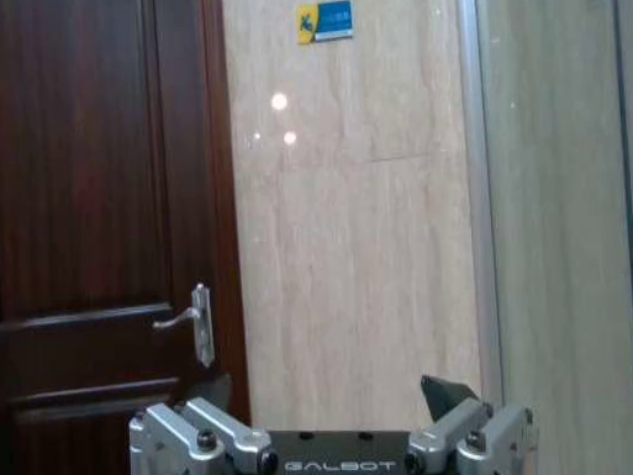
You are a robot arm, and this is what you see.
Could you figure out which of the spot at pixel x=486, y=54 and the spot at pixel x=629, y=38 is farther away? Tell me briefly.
I'd go with the spot at pixel x=486, y=54.
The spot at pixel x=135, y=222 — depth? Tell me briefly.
Around 977 mm.
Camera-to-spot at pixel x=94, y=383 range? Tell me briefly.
It's 962 mm away.
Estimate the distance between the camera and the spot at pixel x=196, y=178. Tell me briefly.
Its depth is about 983 mm.
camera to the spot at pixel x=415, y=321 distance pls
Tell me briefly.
The spot at pixel x=415, y=321 sits about 892 mm away.
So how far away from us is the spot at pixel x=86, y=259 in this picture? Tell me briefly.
Looks like 972 mm.
